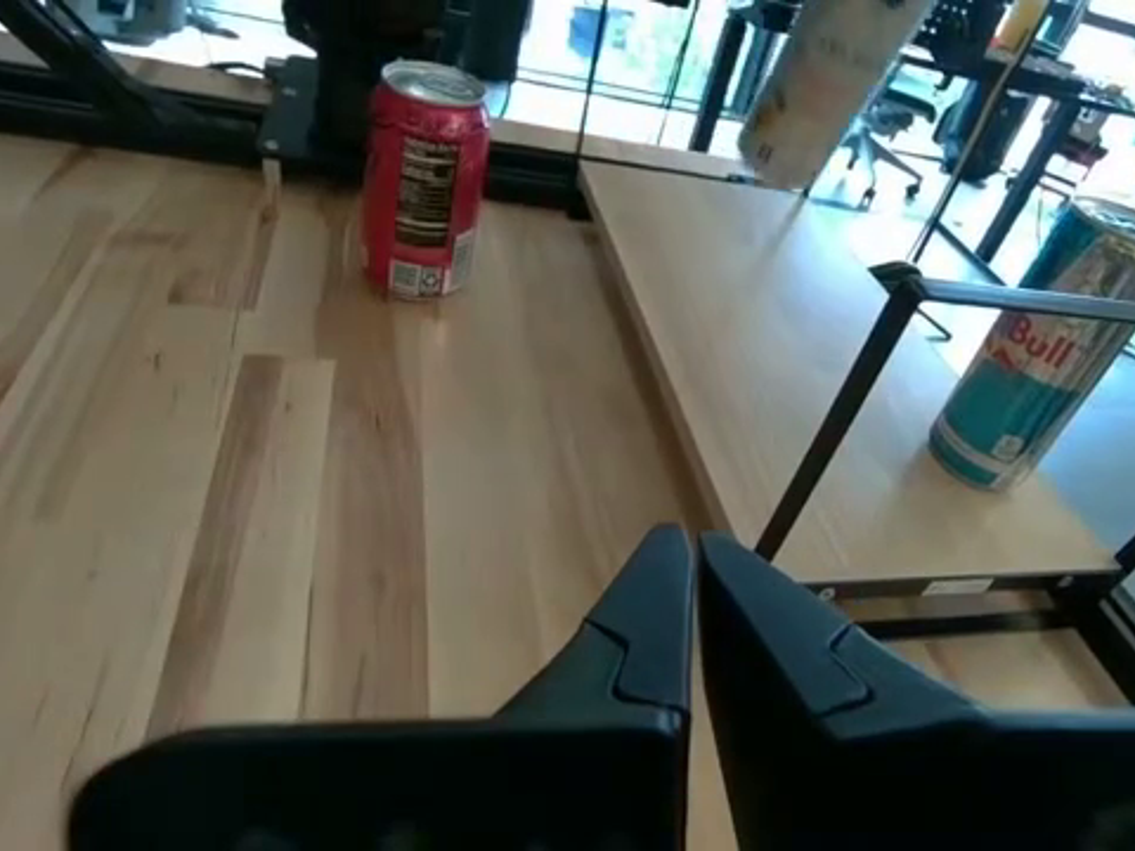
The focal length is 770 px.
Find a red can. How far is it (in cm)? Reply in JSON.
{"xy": [429, 126], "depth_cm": 38.9}
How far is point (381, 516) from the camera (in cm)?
33.1
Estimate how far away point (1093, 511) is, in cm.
199.3
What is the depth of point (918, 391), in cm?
44.1
